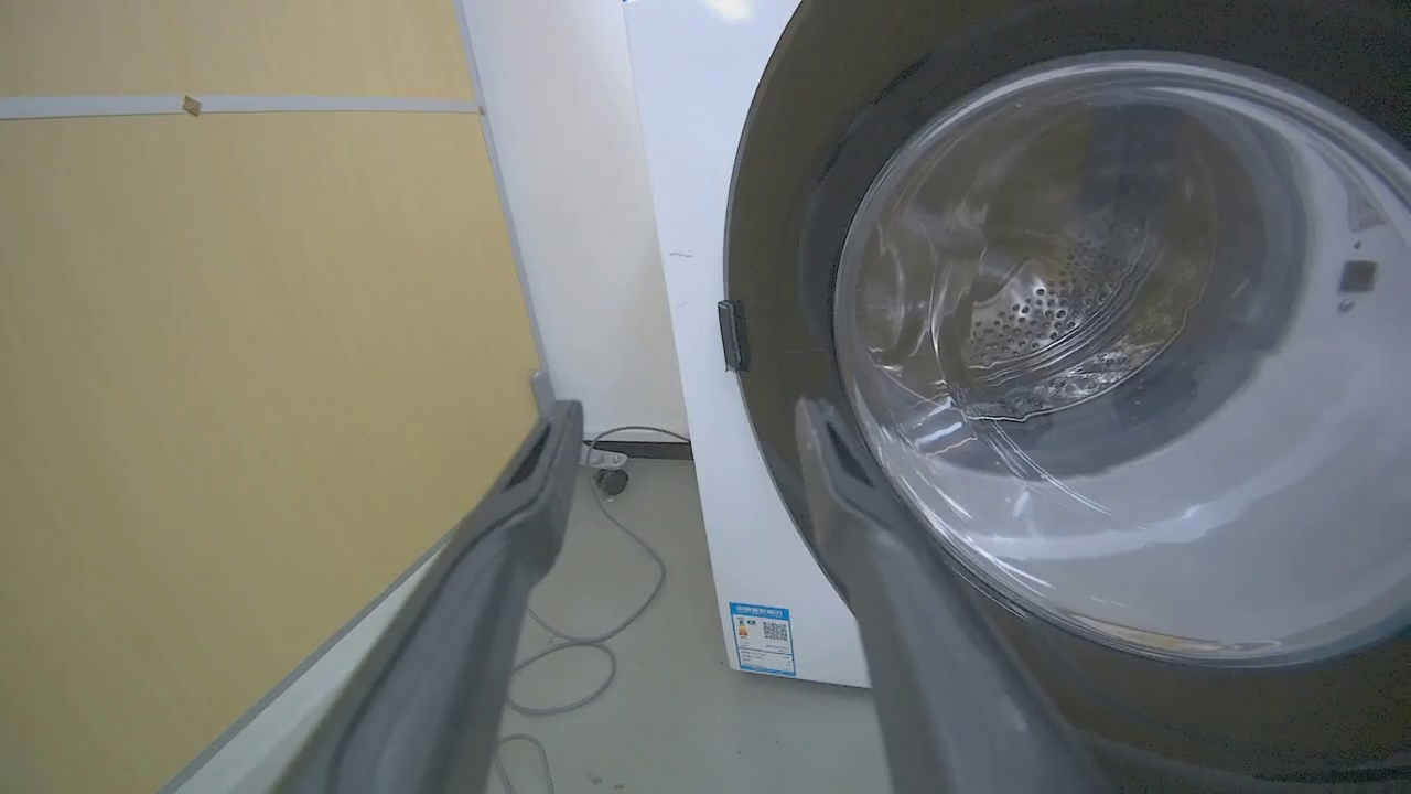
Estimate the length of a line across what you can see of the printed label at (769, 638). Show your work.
Actual size ≈ 7.0 cm
Edges: (735, 642), (792, 636)
Apparent size = √((792 - 735)² + (642 - 636)²) = 57 px
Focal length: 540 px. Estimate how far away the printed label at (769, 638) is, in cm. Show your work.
Depth = focal length · actual size / apparent size = 540 · 7.0 / 57 = 66.3 cm
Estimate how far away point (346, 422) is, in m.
0.77
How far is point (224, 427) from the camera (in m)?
0.62
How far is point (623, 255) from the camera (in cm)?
106.9
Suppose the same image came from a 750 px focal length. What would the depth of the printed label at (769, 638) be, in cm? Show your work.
Depth = focal length · actual size / apparent size = 750 · 7.0 / 57 = 92.1 cm
